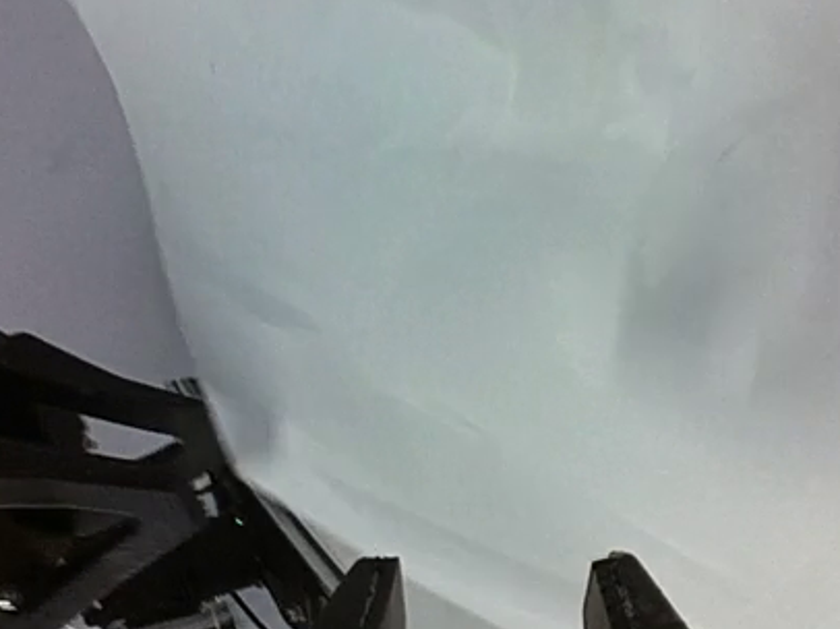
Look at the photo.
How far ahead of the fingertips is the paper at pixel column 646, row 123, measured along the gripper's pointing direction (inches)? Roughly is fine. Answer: Approximately 4 in.
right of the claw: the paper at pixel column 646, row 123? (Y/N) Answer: Y.
